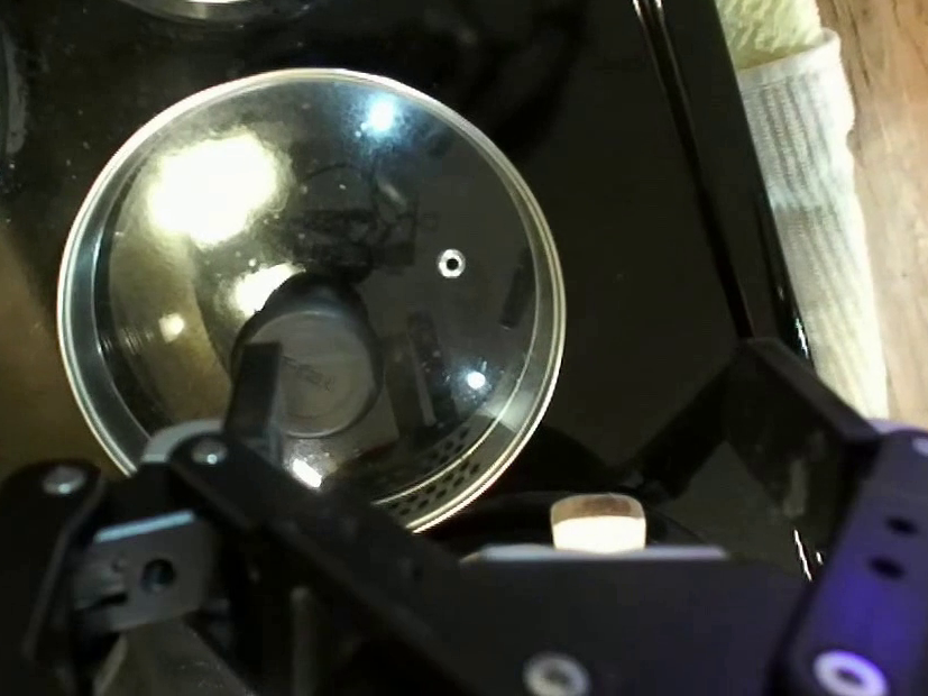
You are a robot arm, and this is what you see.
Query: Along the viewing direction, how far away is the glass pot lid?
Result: It's roughly 13.9 inches from the lens.
